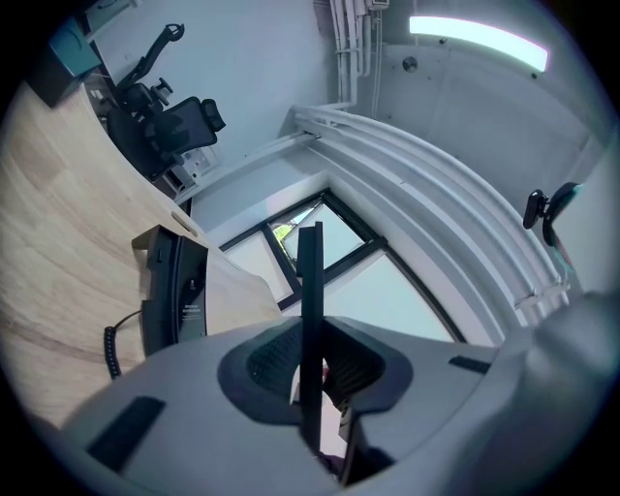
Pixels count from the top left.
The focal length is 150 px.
- Estimate, in the real 3D scene, the distance from the thin flat black panel at (310, 291) to pixel (225, 165).
A: 1.14 m B: 1.99 m
- B: 1.99 m
- From where this photo was taken, how far away is the thin flat black panel at (310, 291)?
A: 0.23 m B: 1.01 m C: 0.11 m D: 0.48 m
- C: 0.11 m
- Depth of pixel (371, 183) from the viewer?
A: 1.76 m B: 0.89 m C: 1.25 m
- C: 1.25 m
- Given 0.79 m, is pixel (195, 165) nearer the camera than that?
A: Yes B: No
- B: No
- In this picture, how far from the camera is pixel (294, 115)?
A: 1.65 m B: 2.70 m
- A: 1.65 m
- Checking: how far is pixel (201, 152) from my camera right now?
A: 1.22 m B: 2.08 m C: 0.72 m D: 3.53 m
- A: 1.22 m
- What depth does the camera see pixel (265, 312) at?
A: 0.62 m B: 1.25 m
- A: 0.62 m
- Give me the depth of pixel (225, 165).
A: 0.37 m B: 1.48 m C: 0.19 m D: 0.74 m
- B: 1.48 m
